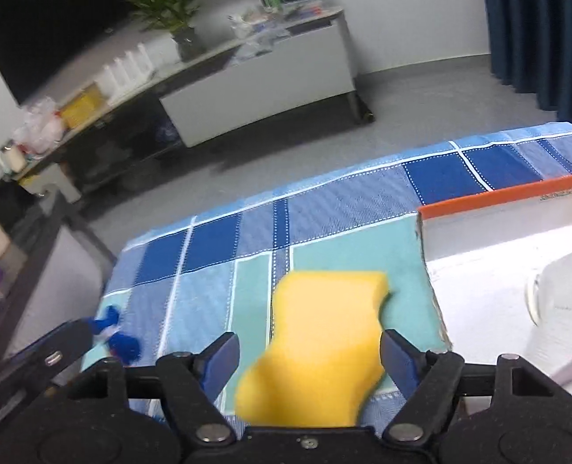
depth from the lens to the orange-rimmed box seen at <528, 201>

0.171m

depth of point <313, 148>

1.165m

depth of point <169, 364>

0.085m

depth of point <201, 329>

0.244m

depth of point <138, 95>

1.075m

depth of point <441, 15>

1.145m

